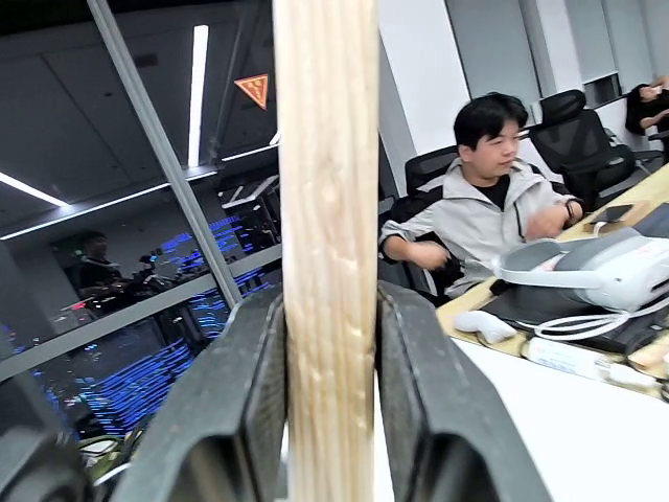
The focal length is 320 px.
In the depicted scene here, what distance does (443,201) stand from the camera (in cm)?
110.7

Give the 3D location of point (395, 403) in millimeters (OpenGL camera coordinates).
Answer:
(13, -27, -65)

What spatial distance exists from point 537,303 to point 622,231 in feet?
0.584

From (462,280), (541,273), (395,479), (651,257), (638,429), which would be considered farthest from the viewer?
(462,280)

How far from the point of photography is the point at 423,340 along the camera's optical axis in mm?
65

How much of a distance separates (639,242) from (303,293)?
0.653 meters

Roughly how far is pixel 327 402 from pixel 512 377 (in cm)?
50.1

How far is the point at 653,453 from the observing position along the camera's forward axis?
309 mm

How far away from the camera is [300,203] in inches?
2.91

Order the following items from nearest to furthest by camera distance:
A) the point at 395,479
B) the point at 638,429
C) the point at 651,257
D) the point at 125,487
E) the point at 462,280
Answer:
the point at 125,487
the point at 395,479
the point at 638,429
the point at 651,257
the point at 462,280

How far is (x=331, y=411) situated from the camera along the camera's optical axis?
80 mm

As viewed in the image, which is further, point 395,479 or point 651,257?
point 651,257

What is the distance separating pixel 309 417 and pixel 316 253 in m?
0.042

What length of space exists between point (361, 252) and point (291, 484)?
0.065 meters

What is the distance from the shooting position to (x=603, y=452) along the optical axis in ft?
1.088

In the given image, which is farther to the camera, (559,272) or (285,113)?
(559,272)

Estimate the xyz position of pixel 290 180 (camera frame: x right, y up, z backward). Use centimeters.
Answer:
(-1.0, 2.1, -7.4)

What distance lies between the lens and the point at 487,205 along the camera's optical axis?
3.463ft

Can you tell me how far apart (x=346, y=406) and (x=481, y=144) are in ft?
3.600

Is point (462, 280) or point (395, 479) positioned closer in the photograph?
point (395, 479)

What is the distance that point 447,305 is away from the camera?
795 mm

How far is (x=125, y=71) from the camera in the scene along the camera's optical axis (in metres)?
1.259

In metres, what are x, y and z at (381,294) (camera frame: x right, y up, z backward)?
(0.012, -0.006, -0.082)
